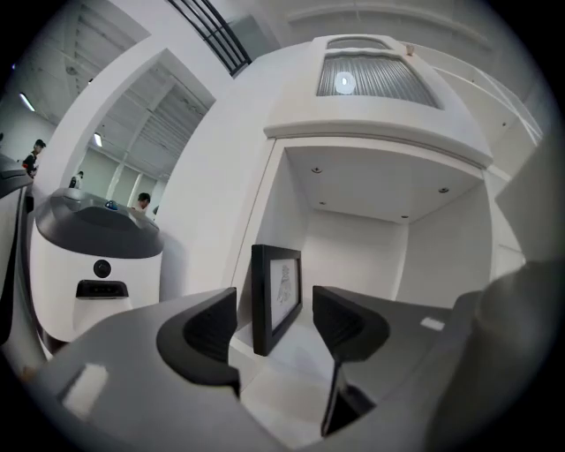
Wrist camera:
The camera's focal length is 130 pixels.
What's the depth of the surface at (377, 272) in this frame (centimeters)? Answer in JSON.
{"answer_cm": 26.9}
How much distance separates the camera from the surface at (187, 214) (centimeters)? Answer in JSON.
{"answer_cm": 61.5}
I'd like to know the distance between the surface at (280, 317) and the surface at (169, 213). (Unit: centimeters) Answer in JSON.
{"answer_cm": 95.7}
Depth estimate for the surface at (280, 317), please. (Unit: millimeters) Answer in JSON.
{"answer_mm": 151}
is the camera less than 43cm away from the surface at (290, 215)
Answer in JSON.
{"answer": true}
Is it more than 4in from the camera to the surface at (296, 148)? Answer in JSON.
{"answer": true}
